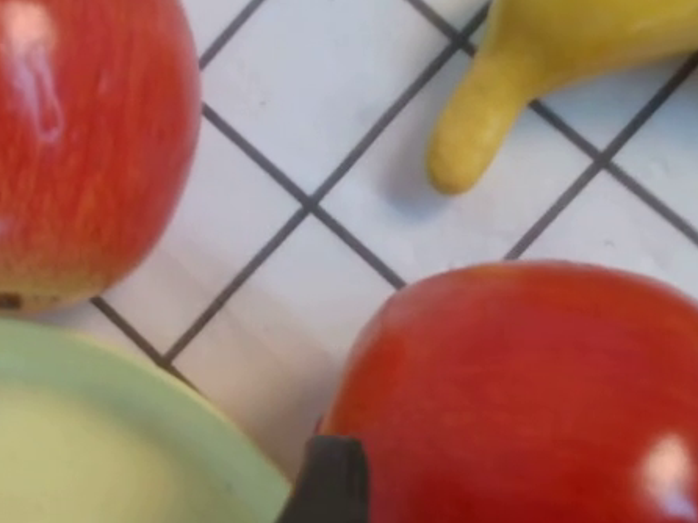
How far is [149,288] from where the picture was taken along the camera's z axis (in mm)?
213

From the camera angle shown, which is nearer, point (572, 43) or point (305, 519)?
point (305, 519)

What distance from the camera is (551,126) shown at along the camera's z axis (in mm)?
209

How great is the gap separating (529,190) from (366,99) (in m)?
0.041

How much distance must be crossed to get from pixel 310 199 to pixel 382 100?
0.027 m

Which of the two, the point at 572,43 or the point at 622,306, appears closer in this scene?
the point at 622,306

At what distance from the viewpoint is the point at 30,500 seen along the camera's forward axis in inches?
8.05

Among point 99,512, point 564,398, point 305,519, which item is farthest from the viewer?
point 99,512

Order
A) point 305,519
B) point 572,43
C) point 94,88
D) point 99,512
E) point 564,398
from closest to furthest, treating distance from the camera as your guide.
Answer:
1. point 305,519
2. point 564,398
3. point 94,88
4. point 572,43
5. point 99,512

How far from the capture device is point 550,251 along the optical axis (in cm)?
20.6

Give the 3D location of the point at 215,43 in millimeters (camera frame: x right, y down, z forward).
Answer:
(-31, -50, 219)

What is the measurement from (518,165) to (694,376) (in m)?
0.094

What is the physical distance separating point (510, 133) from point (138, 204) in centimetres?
8.6

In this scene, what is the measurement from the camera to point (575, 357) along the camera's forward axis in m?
0.122

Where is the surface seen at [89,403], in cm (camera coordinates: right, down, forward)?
(-5.7, 3.1, 20.6)

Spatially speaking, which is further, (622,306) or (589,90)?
(589,90)

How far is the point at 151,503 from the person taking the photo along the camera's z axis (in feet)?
0.663

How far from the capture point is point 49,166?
0.151 metres

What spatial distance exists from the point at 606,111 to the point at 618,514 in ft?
0.384

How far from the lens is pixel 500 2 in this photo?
18.6 centimetres

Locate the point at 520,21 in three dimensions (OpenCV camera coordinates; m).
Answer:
(0.032, -0.044, 0.181)

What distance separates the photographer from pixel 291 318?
0.208 metres

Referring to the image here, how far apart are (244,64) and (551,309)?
11.4 centimetres
